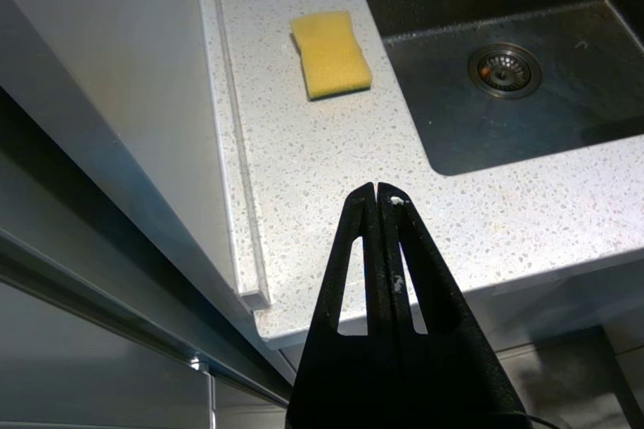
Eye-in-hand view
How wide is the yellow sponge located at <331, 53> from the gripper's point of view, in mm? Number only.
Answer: 56
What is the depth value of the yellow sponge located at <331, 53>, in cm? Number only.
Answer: 42.2
